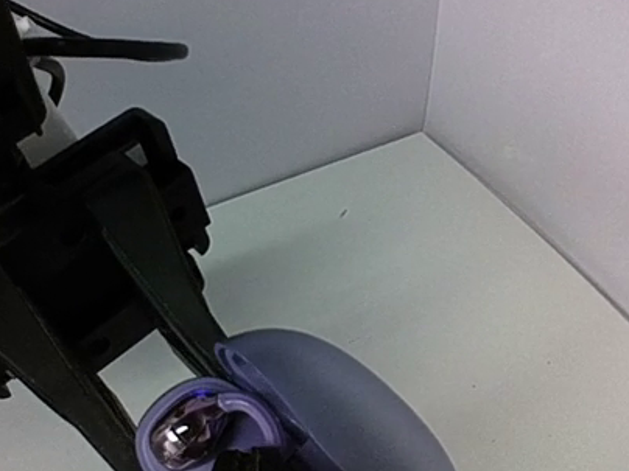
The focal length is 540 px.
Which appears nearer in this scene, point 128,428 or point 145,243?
point 128,428

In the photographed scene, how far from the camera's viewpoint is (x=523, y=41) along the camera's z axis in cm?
55.8

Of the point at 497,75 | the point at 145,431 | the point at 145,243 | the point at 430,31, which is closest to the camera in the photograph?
the point at 145,431

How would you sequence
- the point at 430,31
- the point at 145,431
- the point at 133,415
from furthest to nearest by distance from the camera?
the point at 430,31 → the point at 133,415 → the point at 145,431

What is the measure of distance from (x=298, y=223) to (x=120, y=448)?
544 mm

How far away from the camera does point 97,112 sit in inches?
19.80

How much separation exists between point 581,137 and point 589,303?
0.611 ft

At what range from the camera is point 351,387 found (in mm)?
96

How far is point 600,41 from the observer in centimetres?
46.6

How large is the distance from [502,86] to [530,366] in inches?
13.18

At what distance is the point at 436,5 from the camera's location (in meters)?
0.649

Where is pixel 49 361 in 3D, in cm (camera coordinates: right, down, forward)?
(-6.2, 3.1, 11.3)

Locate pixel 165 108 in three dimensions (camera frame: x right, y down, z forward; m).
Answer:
(-0.158, -0.136, 0.544)

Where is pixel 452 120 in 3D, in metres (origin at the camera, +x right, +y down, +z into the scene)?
(0.197, -0.160, 0.732)

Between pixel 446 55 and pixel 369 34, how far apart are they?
0.128 meters

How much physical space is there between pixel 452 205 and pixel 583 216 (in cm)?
16.8

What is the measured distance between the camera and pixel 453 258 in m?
0.607

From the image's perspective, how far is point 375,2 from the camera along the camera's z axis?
1.962ft

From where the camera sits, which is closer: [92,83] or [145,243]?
[145,243]

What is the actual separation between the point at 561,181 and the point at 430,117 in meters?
0.243

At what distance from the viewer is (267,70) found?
581mm

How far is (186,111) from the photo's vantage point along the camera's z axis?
0.559m

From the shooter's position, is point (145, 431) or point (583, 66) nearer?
point (145, 431)
